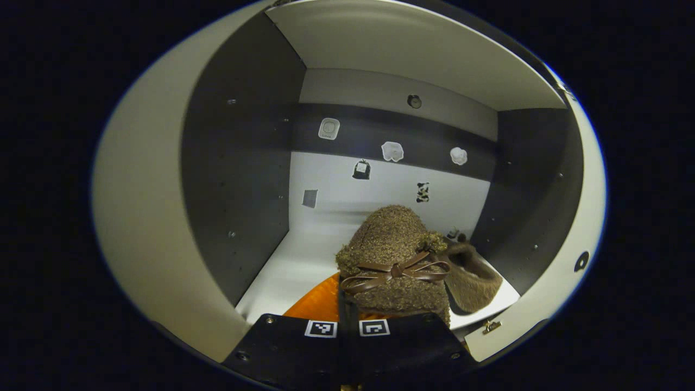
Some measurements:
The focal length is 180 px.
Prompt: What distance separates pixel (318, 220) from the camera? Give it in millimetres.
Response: 356 mm.

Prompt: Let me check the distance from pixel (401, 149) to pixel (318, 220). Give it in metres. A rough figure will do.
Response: Roughly 0.23 m.

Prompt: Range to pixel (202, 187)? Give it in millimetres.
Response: Estimated at 103 mm.

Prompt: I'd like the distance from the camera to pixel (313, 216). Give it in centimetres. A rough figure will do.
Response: I'd estimate 35 cm.

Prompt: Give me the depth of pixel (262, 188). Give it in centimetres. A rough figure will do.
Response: 22 cm.

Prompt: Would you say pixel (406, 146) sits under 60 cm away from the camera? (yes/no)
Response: Yes

